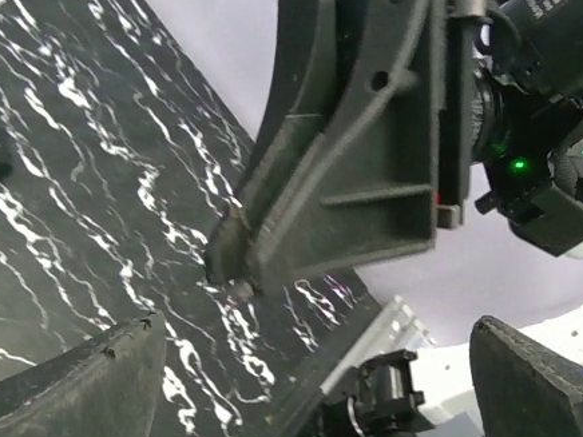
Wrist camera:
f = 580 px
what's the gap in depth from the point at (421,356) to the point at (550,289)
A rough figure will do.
Taking the point at (421,356) as the reference, the point at (550,289) is farther away by 0.19 metres.

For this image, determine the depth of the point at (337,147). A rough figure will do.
The point at (337,147) is at a depth of 0.19 metres.

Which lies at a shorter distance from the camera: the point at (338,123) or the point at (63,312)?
Between the point at (338,123) and the point at (63,312), the one closer to the camera is the point at (338,123).

